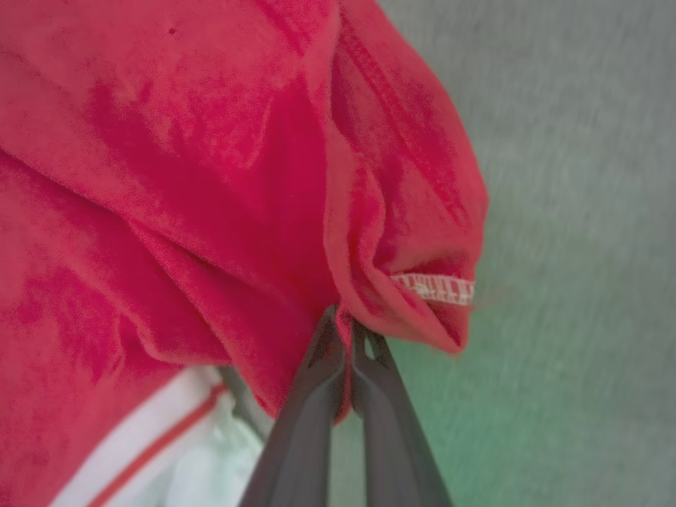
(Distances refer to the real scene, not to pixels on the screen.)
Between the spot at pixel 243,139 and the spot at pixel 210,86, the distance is 2.5 cm.
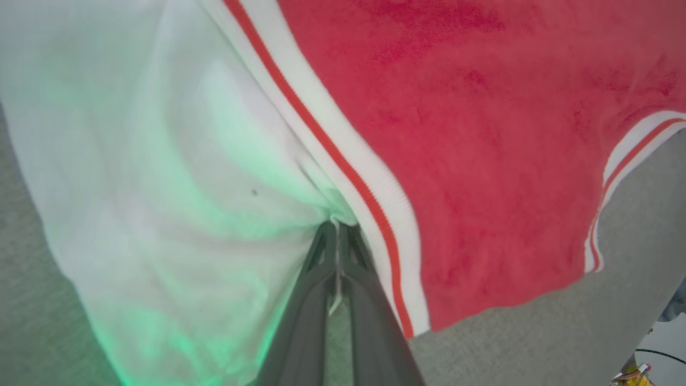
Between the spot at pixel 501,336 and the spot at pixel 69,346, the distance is 16.5 cm.
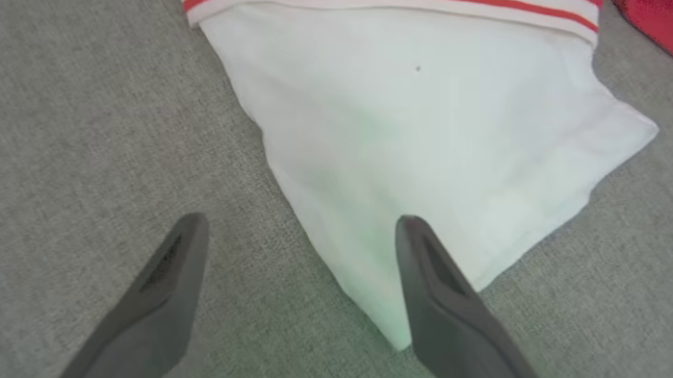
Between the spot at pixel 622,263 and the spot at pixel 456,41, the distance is 10.1 cm.
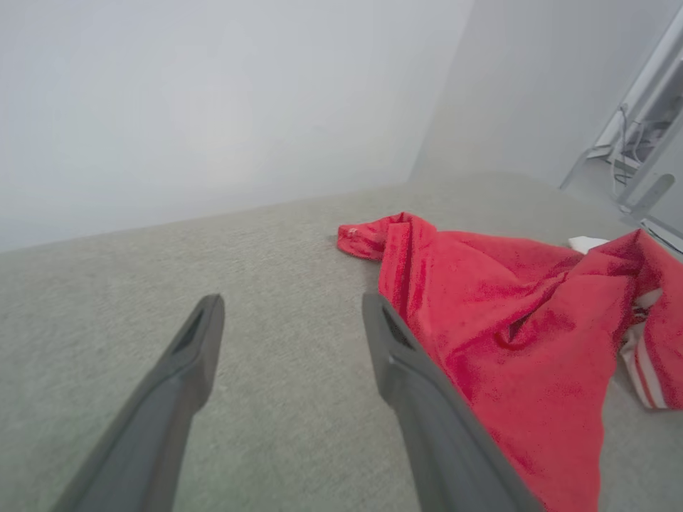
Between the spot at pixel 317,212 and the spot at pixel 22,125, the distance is 29.7 cm.
